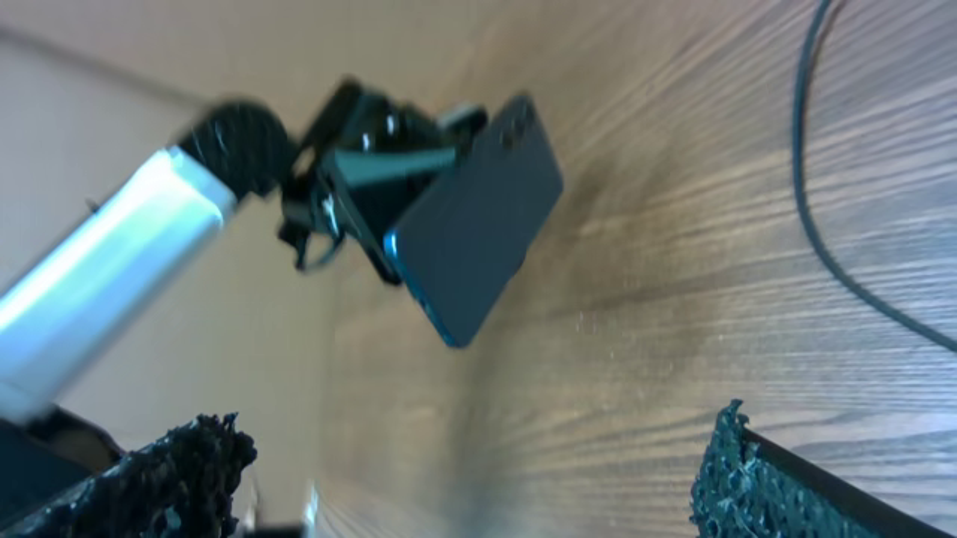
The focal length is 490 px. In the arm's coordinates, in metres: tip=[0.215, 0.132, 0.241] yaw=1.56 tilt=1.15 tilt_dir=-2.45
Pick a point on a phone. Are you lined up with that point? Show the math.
Phone: at (459, 236)
Going straight down, the gripper lands at: (908, 444)
Offset right in the picture ≈ -0.111 m
Offset up in the picture ≈ 0.100 m
Picture right, in the arm's axes = (cos(yaw), sin(yaw)) = (cos(1.56), sin(1.56)) = (0.011, 1.000)
Picture up, in the arm's axes = (-sin(yaw), cos(yaw)) = (-1.000, 0.011)
Move = offset right × picture right + offset up × picture up = -0.111 × (0.011, 1.000) + 0.100 × (-1.000, 0.011) = (-0.101, -0.110) m
Goal = tip + move = (0.215, 0.132) + (-0.101, -0.110) = (0.114, 0.022) m
Length of the move = √((-0.101)² + (-0.110)²) = 0.149 m
Lined up (within 0.02 m)? 0.149 ≥ 0.02, so no
